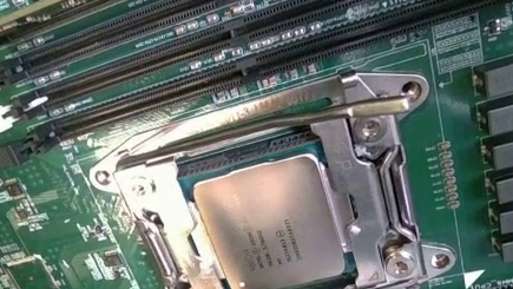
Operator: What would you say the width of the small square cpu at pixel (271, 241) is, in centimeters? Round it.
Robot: Roughly 4 centimeters.
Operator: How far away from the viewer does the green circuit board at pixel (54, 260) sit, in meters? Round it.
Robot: The depth is 0.17 meters.
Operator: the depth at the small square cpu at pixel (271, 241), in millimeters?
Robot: That's 142 millimeters.
